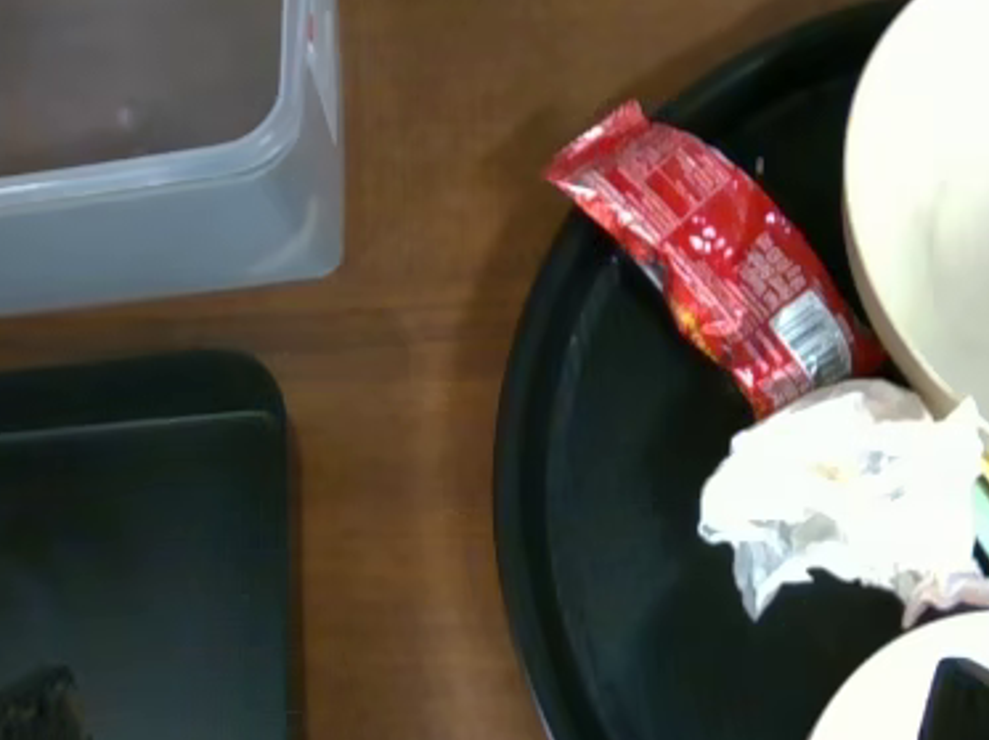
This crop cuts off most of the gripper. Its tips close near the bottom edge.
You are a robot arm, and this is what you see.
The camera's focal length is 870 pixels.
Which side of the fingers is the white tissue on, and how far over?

right: 93 millimeters

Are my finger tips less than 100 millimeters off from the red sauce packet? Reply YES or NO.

NO

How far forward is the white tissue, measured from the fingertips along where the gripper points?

about 140 millimeters

